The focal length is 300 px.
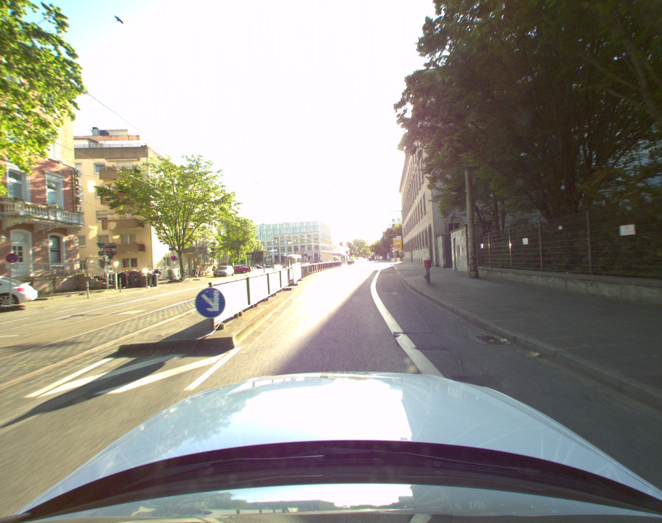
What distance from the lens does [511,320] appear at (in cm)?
622

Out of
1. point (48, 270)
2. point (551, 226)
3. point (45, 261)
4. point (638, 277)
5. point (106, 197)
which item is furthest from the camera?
point (106, 197)

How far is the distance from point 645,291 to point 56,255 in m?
31.2

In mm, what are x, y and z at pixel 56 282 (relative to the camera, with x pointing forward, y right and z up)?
(20272, -17757, -1358)

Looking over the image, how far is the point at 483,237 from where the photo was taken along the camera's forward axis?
1882cm

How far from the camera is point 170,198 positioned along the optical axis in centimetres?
3170

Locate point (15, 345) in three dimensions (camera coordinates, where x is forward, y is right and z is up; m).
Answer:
(6.44, -6.45, -1.69)

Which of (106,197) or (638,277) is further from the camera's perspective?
(106,197)

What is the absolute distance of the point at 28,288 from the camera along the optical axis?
570 inches

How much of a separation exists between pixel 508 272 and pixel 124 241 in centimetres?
3904

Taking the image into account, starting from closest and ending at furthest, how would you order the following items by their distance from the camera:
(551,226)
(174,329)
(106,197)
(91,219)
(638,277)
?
1. (174,329)
2. (638,277)
3. (551,226)
4. (106,197)
5. (91,219)

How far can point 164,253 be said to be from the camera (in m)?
38.6

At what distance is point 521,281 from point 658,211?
4.62 metres

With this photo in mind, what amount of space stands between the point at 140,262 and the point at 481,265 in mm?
35806

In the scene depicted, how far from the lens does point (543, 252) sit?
1121cm

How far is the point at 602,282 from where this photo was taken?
7.80 metres

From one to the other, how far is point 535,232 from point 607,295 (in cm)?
484

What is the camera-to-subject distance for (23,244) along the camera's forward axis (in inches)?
783

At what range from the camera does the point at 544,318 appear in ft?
20.0

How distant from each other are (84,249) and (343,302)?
124 ft

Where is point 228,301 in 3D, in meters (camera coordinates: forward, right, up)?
(6.16, -2.03, -0.80)

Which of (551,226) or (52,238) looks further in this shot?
(52,238)

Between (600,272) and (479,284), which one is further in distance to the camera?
(479,284)
